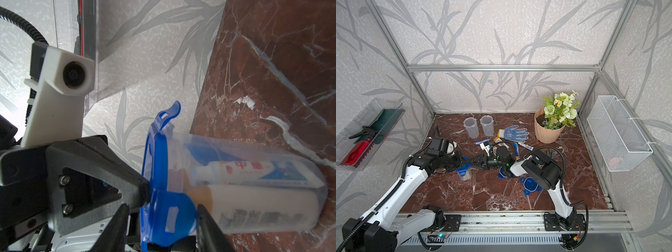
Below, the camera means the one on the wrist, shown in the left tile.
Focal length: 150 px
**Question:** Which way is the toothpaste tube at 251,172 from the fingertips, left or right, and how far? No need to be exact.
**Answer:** 0.07 metres to the right

